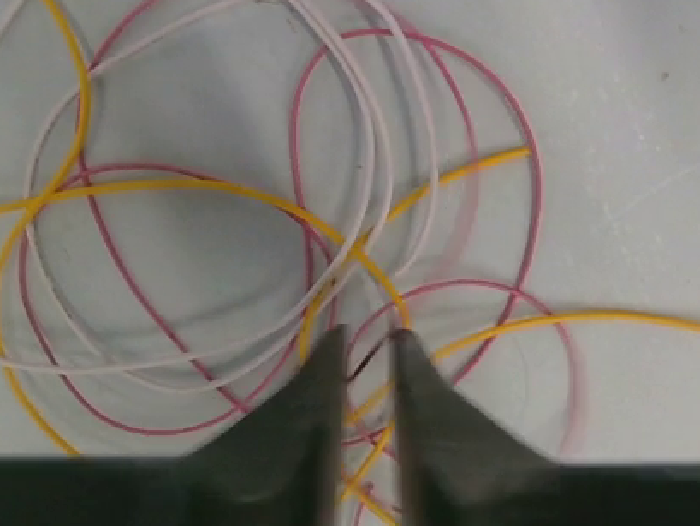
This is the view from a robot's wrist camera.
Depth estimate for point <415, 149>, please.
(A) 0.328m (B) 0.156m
B
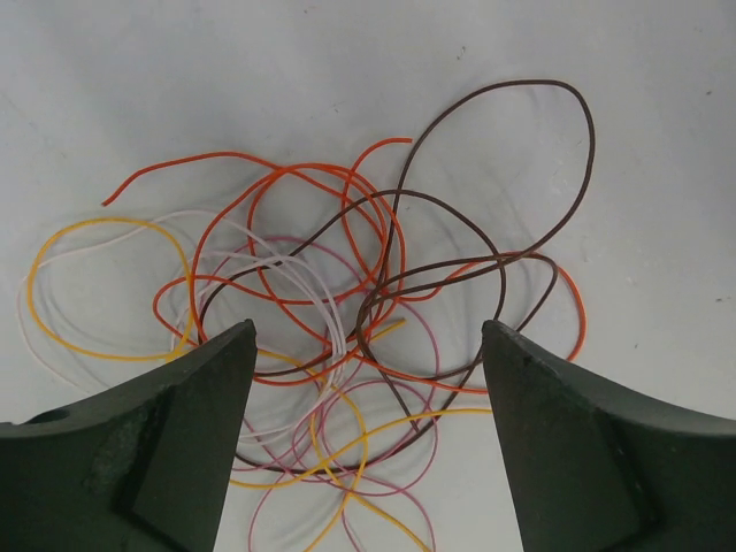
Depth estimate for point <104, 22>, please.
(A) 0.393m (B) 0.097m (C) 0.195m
C
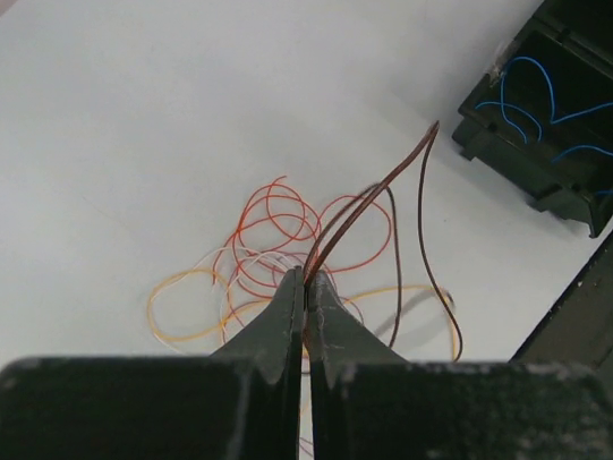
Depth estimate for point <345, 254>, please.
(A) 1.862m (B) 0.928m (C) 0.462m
C
